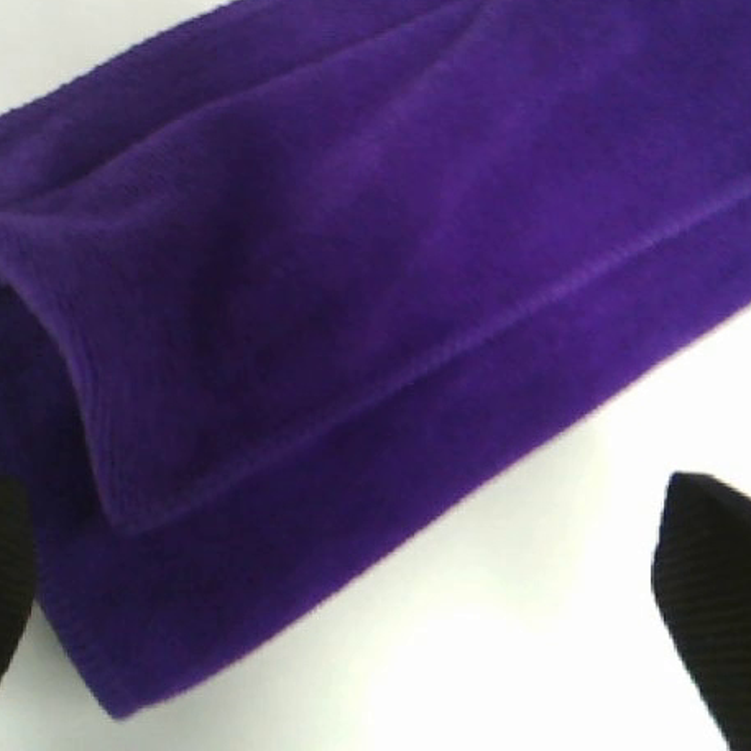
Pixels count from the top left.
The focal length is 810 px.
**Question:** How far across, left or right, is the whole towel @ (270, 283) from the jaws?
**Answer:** 0.6 inches left

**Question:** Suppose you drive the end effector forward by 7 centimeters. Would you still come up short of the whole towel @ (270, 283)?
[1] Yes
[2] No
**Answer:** [2]

